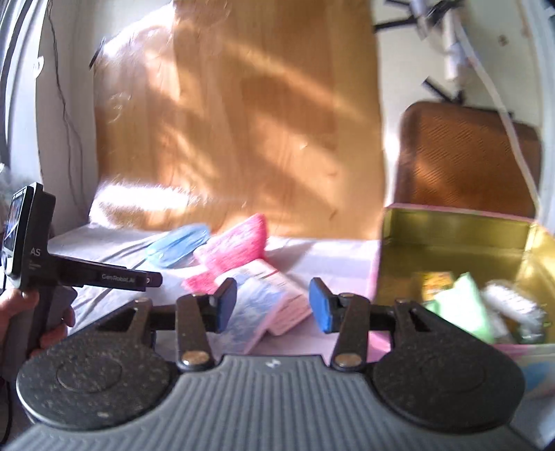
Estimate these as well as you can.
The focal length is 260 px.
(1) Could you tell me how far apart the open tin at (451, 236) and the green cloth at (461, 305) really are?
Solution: 215 millimetres.
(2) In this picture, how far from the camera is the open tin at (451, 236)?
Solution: 355 millimetres.
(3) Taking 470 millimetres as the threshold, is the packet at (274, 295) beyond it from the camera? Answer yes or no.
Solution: No.
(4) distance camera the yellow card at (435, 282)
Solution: 259 millimetres.
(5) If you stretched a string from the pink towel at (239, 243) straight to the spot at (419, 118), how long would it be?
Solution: 372 millimetres.
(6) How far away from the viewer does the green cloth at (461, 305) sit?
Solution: 186 millimetres.
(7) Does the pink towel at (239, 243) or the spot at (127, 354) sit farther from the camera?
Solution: The pink towel at (239, 243).
